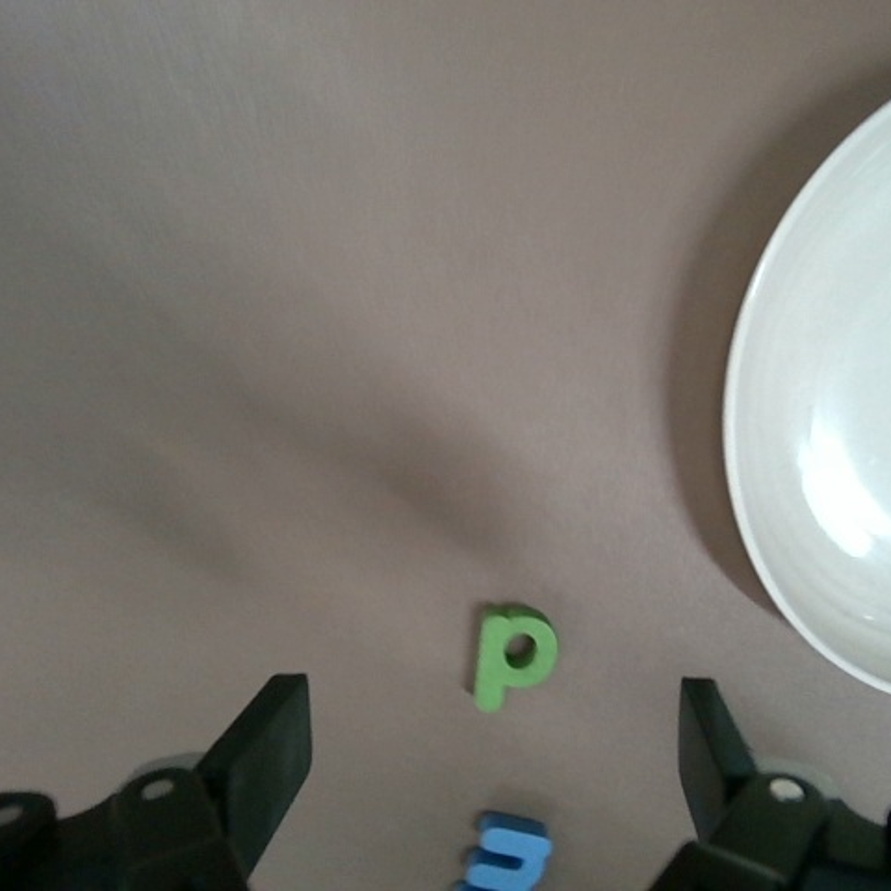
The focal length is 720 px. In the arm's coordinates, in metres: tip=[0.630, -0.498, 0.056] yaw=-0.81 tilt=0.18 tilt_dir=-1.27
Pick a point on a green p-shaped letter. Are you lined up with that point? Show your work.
Green p-shaped letter: pixel (505, 663)
Where the gripper would land: (472, 619)
Gap right in the image ≈ 0.009 m
Gap up in the image ≈ -0.013 m
Image right, in the arm's axes = (cos(yaw), sin(yaw)) = (cos(-0.81), sin(-0.81)) = (0.689, -0.724)
Image up, in the arm's axes = (-sin(yaw), cos(yaw)) = (0.724, 0.689)
Move = gap right × image right + gap up × image up = 0.009 × (0.689, -0.724) + (-0.013) × (0.724, 0.689) = (-0.003, -0.015) m
Goal = tip + move = (0.630, -0.498) + (-0.003, -0.015) = (0.627, -0.513) m
Distance to move = √((-0.003)² + (-0.015)²) = 0.015 m
Lined up (within 0.02 m)? 0.015 < 0.02, so yes
